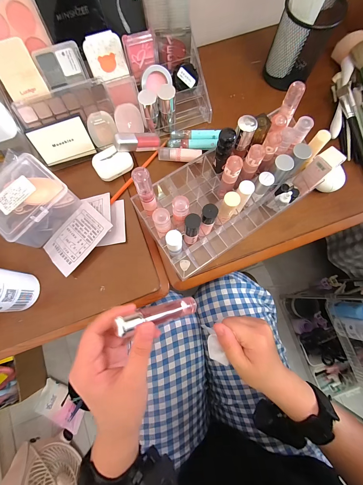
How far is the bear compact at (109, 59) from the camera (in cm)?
31.1
